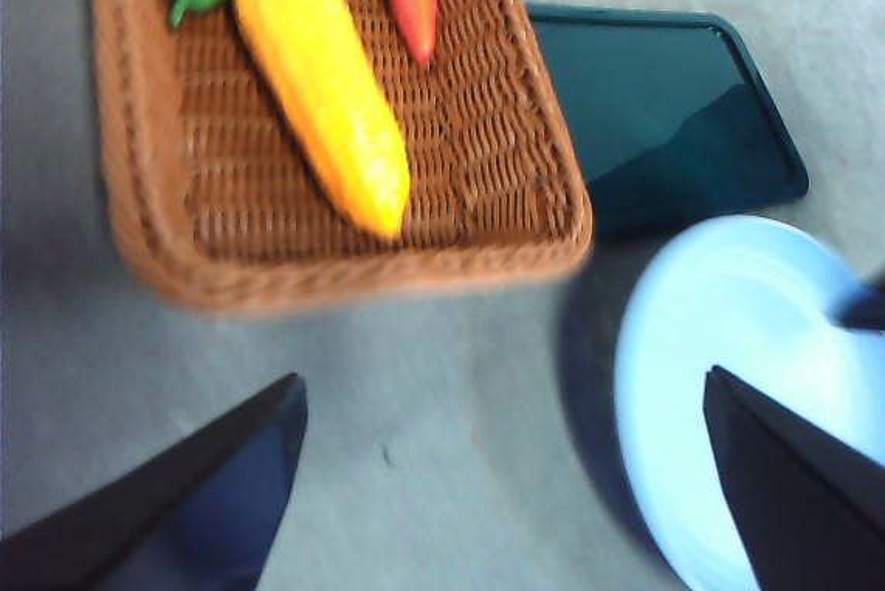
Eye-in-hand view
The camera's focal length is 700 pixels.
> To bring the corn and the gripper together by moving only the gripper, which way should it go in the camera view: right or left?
left
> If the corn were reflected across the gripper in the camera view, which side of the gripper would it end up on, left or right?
right
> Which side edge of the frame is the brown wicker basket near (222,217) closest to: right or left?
left
